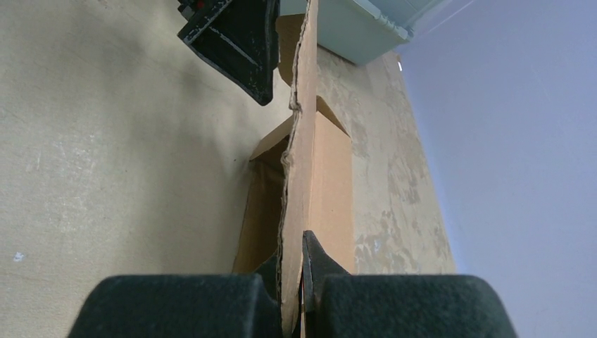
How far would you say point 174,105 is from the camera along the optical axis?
0.954ft

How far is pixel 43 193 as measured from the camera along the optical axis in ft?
0.649

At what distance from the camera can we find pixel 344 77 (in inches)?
21.67

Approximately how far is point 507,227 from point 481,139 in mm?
184

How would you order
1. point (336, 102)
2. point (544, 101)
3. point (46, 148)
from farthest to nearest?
point (544, 101)
point (336, 102)
point (46, 148)

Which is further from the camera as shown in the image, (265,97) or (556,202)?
(556,202)

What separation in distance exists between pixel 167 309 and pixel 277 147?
26.5 centimetres

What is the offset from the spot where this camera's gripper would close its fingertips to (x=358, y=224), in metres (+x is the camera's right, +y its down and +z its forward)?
(0.075, 0.044, 0.265)

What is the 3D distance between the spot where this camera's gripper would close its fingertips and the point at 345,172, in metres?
0.134

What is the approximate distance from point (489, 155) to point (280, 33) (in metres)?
0.547

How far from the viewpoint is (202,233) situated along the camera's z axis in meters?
0.261

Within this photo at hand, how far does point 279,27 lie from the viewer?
8.98 inches

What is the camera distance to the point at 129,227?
22.5 cm

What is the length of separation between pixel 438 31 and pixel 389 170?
47.8 centimetres

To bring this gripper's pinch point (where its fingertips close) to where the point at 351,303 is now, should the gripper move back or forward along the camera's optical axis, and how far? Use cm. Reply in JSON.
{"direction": "back", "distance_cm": 11.5}

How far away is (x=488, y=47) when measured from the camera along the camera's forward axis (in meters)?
0.667

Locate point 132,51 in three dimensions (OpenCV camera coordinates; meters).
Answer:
(-0.161, -0.114, 0.282)

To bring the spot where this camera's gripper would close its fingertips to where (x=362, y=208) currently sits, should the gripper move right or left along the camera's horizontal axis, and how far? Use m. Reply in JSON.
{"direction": "right", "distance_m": 0.085}

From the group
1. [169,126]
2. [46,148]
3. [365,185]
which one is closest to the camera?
[46,148]

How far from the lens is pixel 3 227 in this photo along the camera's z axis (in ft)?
0.588

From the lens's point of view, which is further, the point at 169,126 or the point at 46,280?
the point at 169,126

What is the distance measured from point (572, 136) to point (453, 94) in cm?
25.0

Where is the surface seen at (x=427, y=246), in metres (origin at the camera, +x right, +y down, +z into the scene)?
(0.211, 0.125, 0.521)

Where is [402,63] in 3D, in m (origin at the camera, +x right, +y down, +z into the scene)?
(0.270, -0.304, 0.841)

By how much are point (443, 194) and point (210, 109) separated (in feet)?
1.729

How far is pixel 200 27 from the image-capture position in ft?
0.692

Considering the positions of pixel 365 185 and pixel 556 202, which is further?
pixel 556 202
